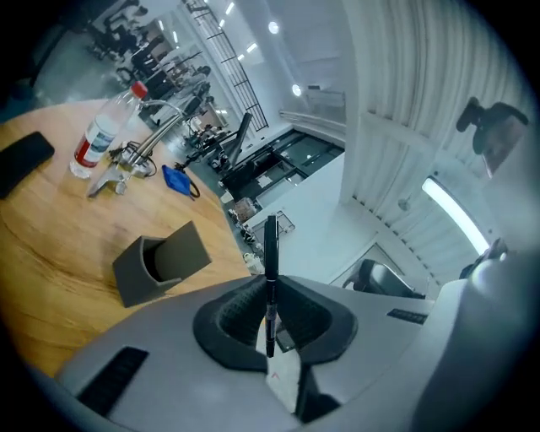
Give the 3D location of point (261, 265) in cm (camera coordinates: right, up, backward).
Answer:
(-18.3, -99.6, -236.2)

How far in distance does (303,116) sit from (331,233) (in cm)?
473.0

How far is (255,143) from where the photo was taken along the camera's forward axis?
203.47 inches

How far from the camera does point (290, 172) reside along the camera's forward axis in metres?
4.10

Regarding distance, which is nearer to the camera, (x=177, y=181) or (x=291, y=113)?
(x=177, y=181)

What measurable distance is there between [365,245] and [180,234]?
295.7 centimetres

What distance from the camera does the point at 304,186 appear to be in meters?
3.27

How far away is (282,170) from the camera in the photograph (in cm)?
426.6

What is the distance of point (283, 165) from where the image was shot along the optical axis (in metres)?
4.37

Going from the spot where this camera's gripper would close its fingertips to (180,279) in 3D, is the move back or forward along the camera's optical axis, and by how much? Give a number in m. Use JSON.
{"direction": "forward", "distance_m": 0.052}

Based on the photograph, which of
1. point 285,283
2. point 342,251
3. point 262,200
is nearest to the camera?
point 285,283

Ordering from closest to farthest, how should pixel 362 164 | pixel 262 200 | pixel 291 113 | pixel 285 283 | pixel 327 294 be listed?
pixel 327 294
pixel 285 283
pixel 362 164
pixel 262 200
pixel 291 113

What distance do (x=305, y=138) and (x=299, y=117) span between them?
40.18 inches

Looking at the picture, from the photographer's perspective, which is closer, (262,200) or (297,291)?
(297,291)

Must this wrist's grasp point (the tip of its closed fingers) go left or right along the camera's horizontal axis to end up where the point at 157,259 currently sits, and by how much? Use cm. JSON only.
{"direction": "left", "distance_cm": 21.1}

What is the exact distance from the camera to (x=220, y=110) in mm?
4278

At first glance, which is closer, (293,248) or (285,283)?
(285,283)

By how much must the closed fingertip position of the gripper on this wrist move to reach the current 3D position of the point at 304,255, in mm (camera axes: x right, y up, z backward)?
(683, -795, -2393)

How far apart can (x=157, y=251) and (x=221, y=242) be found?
1.462 ft

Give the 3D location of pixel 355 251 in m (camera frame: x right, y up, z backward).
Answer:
(1.703, -0.741, -2.221)

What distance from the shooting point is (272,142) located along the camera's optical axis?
17.059 feet

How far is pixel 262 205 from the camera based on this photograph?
3840mm

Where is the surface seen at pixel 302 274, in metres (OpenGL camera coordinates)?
(0.630, -1.199, -2.336)

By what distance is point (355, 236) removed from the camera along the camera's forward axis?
91.91 inches

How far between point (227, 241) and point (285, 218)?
240.6 cm

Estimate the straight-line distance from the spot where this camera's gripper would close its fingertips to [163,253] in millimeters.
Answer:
207

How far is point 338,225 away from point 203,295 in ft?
9.54
